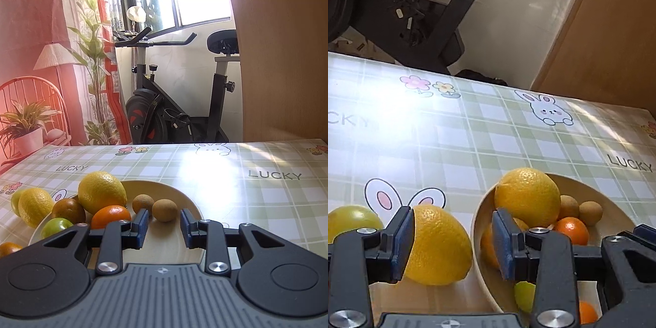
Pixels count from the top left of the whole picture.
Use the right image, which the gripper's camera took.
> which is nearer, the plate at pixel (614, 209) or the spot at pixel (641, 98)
the plate at pixel (614, 209)
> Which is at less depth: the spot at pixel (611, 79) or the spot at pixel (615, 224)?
the spot at pixel (615, 224)
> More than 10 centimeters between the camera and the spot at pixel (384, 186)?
yes
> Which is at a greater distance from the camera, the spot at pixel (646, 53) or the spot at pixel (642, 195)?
the spot at pixel (646, 53)
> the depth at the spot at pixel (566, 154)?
45.3 centimeters
